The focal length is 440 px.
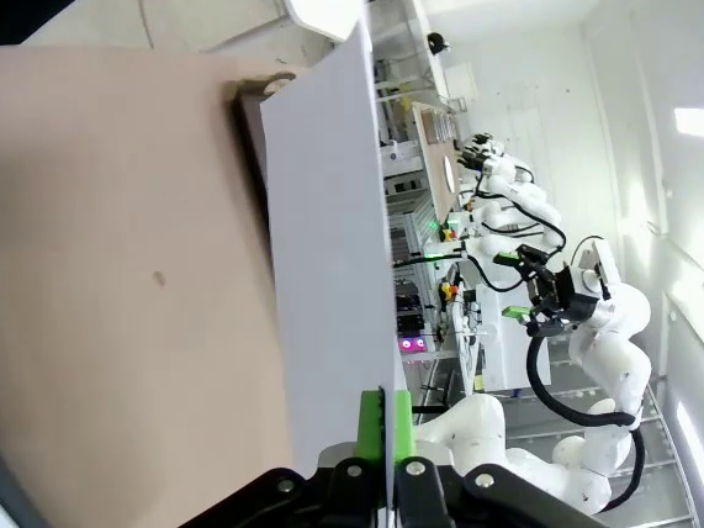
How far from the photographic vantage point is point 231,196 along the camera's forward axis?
0.537 metres

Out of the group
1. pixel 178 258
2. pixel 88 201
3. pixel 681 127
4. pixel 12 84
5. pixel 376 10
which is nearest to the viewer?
pixel 12 84

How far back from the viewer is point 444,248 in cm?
222.3

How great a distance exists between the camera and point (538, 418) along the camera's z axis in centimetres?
368.9

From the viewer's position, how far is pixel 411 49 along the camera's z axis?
3.587 metres

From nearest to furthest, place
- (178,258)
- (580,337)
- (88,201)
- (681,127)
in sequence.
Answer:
(88,201) < (178,258) < (580,337) < (681,127)

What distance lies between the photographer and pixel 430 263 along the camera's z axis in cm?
217.3

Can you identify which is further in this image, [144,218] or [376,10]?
[376,10]

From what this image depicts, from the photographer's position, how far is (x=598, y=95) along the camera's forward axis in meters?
4.207

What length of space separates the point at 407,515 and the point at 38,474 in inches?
11.95

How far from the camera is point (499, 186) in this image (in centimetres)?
208.5

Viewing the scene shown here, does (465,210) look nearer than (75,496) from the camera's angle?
No

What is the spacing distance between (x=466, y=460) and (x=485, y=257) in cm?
155.0

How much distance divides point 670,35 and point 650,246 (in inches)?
85.29

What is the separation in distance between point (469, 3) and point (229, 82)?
3.433 meters

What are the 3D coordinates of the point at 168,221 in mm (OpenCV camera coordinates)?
(-188, -45, 428)

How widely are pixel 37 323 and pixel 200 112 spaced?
0.322m

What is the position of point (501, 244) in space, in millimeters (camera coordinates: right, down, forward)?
(734, -100, 2110)

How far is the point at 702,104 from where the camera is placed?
6.793ft

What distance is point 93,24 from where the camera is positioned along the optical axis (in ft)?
4.057

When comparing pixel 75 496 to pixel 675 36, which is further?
pixel 675 36

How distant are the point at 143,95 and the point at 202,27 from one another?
181.4 cm

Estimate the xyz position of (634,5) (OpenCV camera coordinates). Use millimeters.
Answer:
(2187, -2086, 2584)
